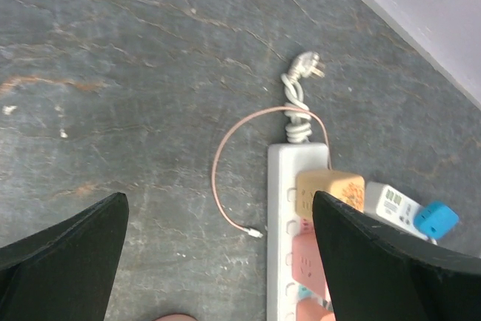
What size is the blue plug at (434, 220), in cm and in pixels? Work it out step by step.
Real size ≈ 5.7 cm
Endpoints: (422, 233), (448, 207)
Apparent size = √((448 - 422)² + (233 - 207)²) = 37 px
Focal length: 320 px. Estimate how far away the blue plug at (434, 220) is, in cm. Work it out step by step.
Distance = focal length × real size / apparent size = 320 × 5.7 / 37 = 49.3 cm
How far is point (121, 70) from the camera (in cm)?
31.8
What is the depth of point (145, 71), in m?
0.329
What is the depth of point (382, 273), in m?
0.086
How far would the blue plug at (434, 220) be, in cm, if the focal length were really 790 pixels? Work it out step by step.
Distance = focal length × real size / apparent size = 790 × 5.7 / 37 = 121.7 cm
